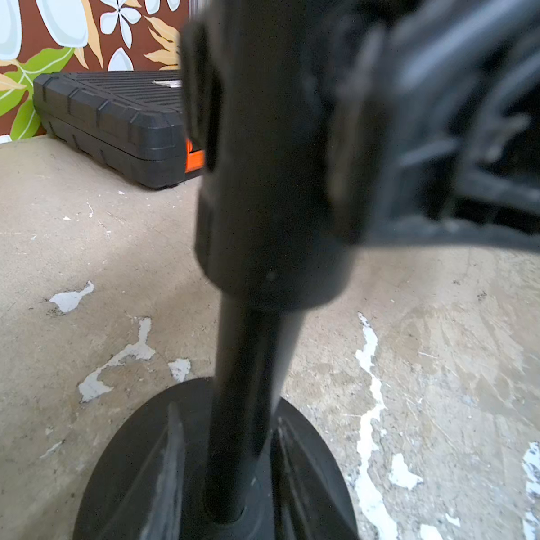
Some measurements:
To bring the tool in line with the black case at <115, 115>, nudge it left.
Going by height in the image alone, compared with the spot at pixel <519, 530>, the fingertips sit higher.
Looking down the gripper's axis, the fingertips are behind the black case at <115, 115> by 30.4 centimeters.
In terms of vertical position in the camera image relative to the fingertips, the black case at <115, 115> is further up.
